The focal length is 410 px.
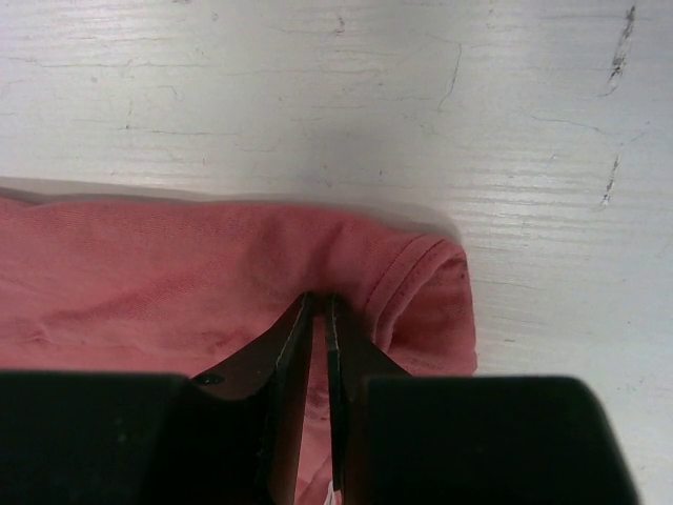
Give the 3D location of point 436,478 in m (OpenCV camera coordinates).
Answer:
(0.009, 0.019, 0.035)

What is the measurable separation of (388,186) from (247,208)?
0.046 metres

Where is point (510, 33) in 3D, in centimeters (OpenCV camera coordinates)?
(4.2, -5.5, 9.9)

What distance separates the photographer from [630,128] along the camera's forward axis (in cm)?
10.5

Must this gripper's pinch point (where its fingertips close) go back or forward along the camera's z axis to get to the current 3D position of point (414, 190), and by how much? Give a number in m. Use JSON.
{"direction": "back", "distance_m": 0.026}

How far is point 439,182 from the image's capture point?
0.397 feet

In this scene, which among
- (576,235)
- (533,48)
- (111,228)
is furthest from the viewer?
(111,228)

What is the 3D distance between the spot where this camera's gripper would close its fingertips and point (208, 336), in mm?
47

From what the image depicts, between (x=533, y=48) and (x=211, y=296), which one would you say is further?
(x=211, y=296)

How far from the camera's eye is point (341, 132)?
0.118 meters

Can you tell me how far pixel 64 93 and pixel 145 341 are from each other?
9.4 cm

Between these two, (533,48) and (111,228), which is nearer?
(533,48)

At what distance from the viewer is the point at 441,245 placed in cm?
12.5

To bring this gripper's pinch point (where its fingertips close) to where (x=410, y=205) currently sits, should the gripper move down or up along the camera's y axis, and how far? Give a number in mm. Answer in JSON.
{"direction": "up", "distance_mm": 33}

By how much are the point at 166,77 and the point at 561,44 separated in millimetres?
106

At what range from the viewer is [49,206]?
0.145 metres

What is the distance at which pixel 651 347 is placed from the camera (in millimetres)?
136

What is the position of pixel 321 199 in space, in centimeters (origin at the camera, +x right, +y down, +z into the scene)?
(-0.5, -1.9, 13.0)

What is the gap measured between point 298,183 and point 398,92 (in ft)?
0.132

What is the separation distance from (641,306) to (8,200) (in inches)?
8.67

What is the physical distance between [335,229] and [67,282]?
110 millimetres

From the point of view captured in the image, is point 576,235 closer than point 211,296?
Yes

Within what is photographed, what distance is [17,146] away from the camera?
0.140 metres

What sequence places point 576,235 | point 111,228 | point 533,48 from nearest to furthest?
1. point 533,48
2. point 576,235
3. point 111,228

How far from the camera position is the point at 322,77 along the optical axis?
0.112 meters

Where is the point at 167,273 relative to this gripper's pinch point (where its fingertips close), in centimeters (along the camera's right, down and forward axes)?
(-5.6, -1.1, 0.1)

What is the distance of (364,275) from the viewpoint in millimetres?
133
